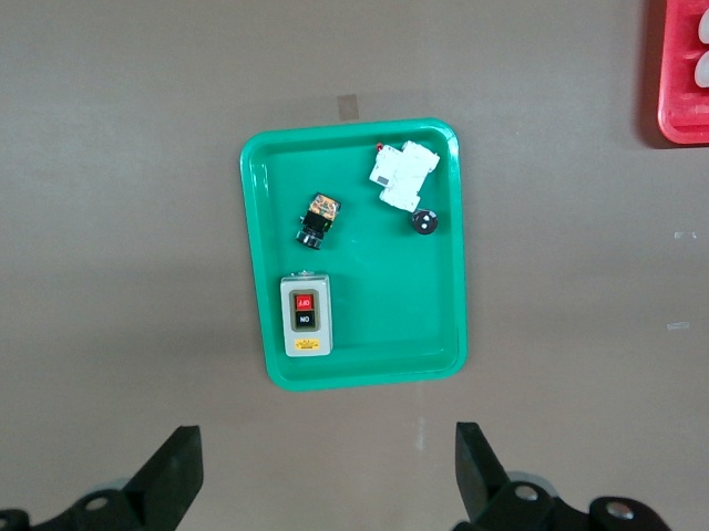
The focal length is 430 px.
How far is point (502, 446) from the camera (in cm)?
61.8
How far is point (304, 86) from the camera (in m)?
0.520
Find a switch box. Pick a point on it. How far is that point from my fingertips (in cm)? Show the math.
Where the fingertips would meet: pixel (331, 432), depth ≈ 16.4 cm
Switch box: pixel (304, 290), depth ≈ 51.4 cm
Forward = object depth − fingertip depth = 51.4 − 16.4 = 35.0 cm
Right of the fingertips ≈ -5.4 cm
Down from the fingertips ≈ -3.8 cm
Distance = √(forward² + right² + down²) = √(35.0² + (-5.4)² + (-3.8)²) = 35.6 cm
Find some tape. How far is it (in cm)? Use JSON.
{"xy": [348, 107], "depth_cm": 52.6}
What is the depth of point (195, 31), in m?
0.506
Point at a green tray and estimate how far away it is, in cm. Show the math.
Position in the image: (397, 279)
Edge pixels: (346, 126), (368, 383)
Size in the image = √((368 − 346)² + (383 − 126)²) = 258 px
Real size ≈ 32.9 cm
Distance = focal length × real size / size in the image = 430 × 32.9 / 258 = 54.8 cm
